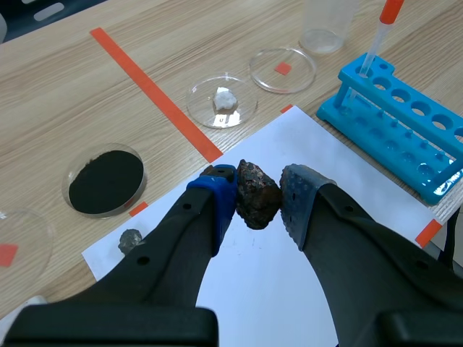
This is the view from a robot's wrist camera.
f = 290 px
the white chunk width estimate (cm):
2.8
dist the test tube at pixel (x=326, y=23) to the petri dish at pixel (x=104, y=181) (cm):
34.4
